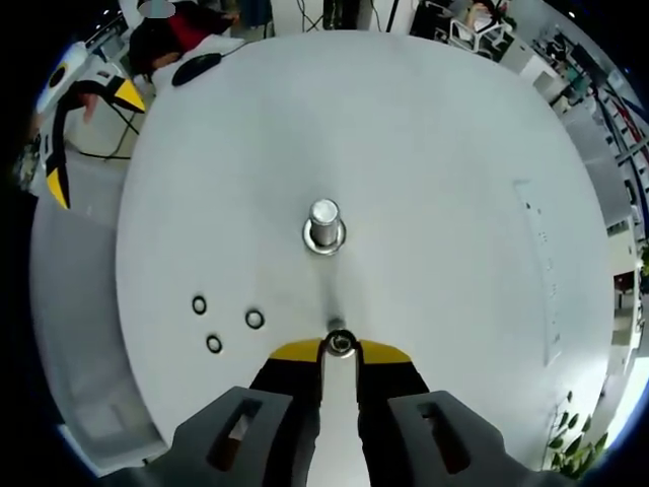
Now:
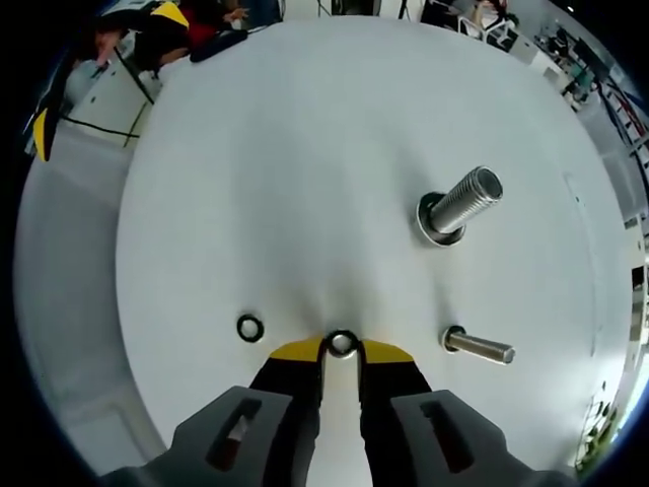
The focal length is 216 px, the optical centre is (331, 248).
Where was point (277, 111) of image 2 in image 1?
[228, 144]
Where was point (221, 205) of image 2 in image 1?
[186, 221]
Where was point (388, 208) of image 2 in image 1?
[293, 223]
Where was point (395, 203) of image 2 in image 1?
[299, 219]
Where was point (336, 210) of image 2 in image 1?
[256, 226]
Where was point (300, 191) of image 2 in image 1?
[235, 212]
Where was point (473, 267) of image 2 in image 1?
[363, 270]
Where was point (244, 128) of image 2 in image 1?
[204, 160]
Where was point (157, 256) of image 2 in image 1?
[146, 255]
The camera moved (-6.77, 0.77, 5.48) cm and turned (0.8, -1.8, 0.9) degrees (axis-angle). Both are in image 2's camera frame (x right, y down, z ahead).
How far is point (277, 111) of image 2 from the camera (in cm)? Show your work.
Same point in image 1: (228, 144)
Lens distortion: too large to triangulate
Estimated depth ≈ 16.4 cm
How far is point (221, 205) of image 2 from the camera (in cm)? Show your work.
Same point in image 1: (186, 221)
Lens distortion: too large to triangulate
Estimated depth ≈ 14.4 cm
